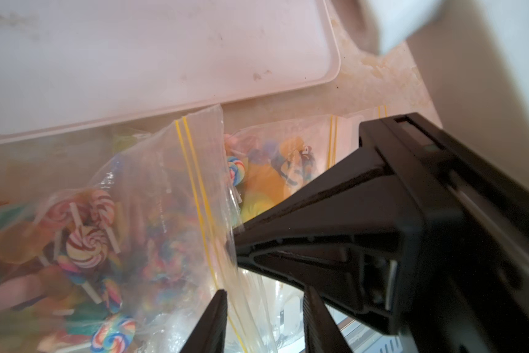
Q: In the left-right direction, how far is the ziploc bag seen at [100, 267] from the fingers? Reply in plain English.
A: The off-center distance of the ziploc bag seen at [100, 267] from the gripper centerline is 101 mm to the left.
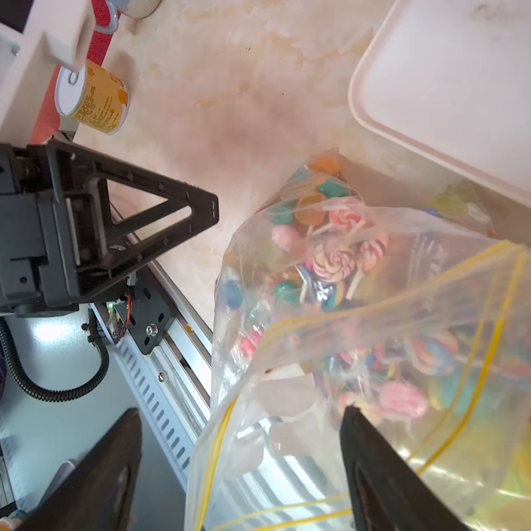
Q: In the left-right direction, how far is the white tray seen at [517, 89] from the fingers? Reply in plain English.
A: The off-center distance of the white tray seen at [517, 89] from the gripper centerline is 172 mm to the right.
